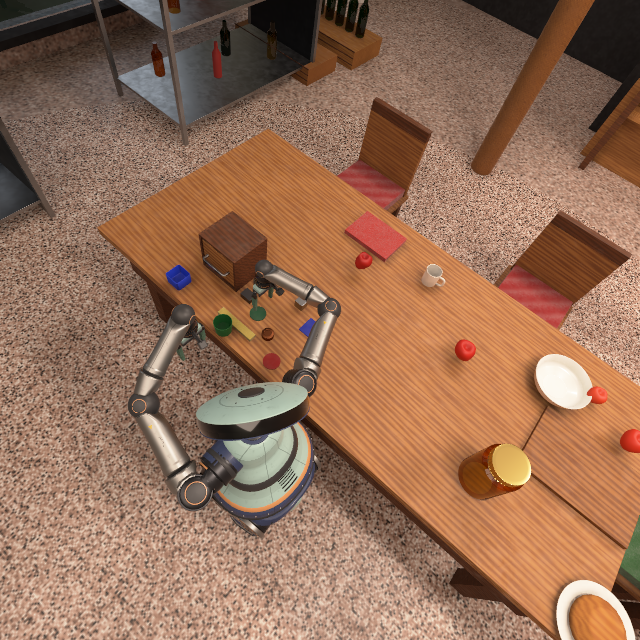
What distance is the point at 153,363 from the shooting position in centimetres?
122.1

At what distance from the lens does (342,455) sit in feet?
6.07

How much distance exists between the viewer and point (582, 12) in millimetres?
2714

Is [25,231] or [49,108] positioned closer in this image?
[25,231]

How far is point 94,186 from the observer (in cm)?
316.7

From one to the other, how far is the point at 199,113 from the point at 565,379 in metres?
3.31

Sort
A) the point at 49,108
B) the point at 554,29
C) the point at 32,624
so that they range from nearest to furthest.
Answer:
1. the point at 32,624
2. the point at 554,29
3. the point at 49,108

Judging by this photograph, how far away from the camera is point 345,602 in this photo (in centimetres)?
205.9

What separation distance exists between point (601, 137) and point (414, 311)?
3.45 meters

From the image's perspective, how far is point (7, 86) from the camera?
3.59 m

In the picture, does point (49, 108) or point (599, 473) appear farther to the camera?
point (49, 108)

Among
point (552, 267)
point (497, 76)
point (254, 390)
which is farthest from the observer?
point (497, 76)

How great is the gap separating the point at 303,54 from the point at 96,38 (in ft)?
6.64

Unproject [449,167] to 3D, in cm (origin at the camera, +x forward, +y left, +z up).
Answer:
(384.8, -118.3, 139.3)

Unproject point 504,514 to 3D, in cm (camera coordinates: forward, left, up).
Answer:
(161.2, -70.6, -74.4)

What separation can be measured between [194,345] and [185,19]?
88.71 inches

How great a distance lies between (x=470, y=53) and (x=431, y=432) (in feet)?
16.44

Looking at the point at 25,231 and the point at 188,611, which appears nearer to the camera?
the point at 188,611

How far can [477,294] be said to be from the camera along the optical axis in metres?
2.14

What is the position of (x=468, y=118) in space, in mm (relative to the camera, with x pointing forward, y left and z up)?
(4283, -1510, 2049)

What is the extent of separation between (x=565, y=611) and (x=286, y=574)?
4.000ft

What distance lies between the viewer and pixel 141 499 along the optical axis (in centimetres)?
216.4

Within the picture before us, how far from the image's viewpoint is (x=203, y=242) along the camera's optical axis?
1.85 meters
